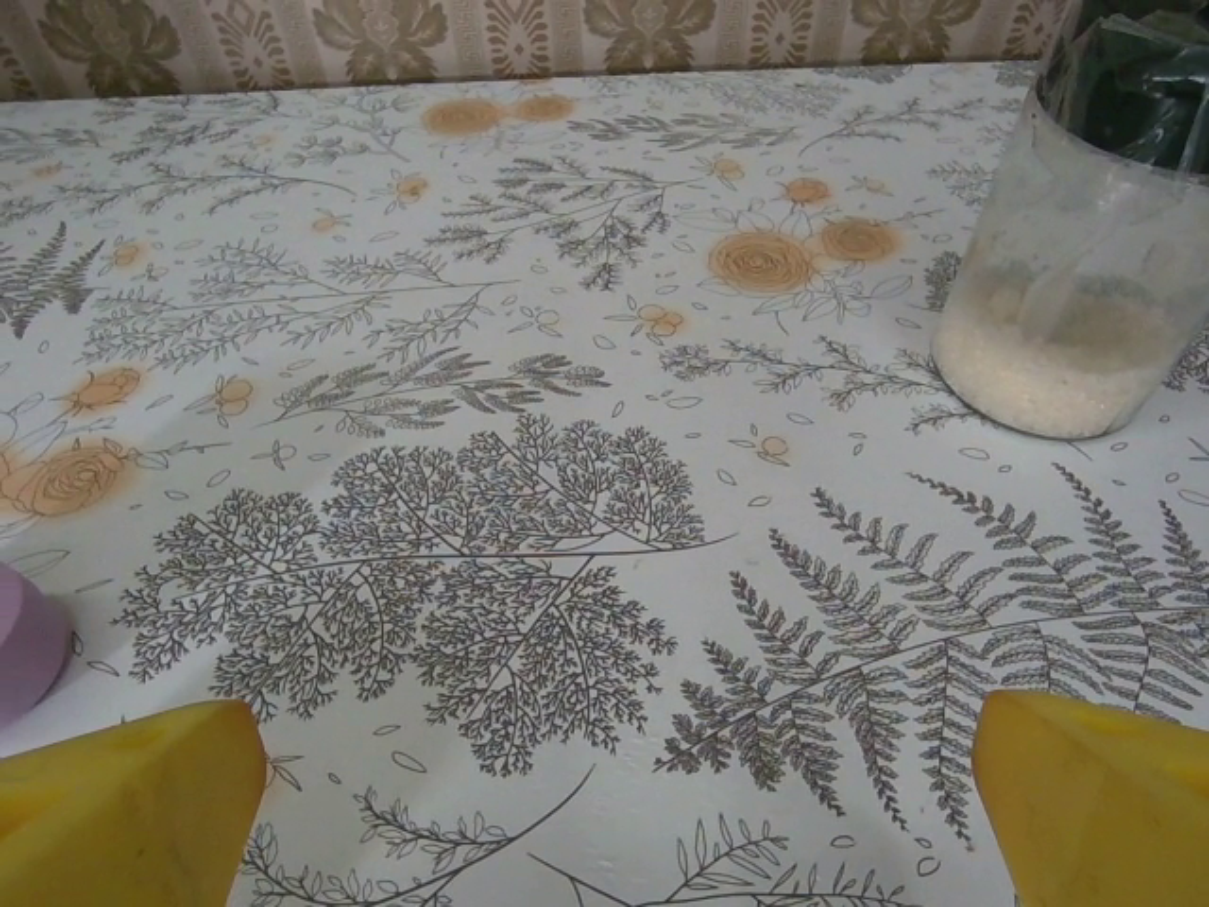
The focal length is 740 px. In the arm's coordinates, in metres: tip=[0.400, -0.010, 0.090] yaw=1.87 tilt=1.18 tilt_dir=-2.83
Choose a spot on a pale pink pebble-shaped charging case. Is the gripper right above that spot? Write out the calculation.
Pale pink pebble-shaped charging case: pixel (34, 632)
Going straight down, the gripper lands at: (627, 879)
Error right in the picture ≈ -0.136 m
Error up in the picture ≈ 0.048 m
Picture right, in the arm's axes = (cos(yaw), sin(yaw)) = (cos(1.87), sin(1.87)) = (-0.295, 0.956)
Picture up, in the arm's axes = (-sin(yaw), cos(yaw)) = (-0.956, -0.295)
Move = error right · picture right + error up · picture up = -0.136 · (-0.295, 0.956) + 0.048 · (-0.956, -0.295) = (-0.006, -0.144) m
Goal = tip + move = (0.400, -0.010) + (-0.006, -0.144) = (0.394, -0.154) m
Distance to move = √((-0.006)² + (-0.144)²) = 0.144 m
Lined up (within 0.02 m)? 0.144 ≥ 0.02, so no
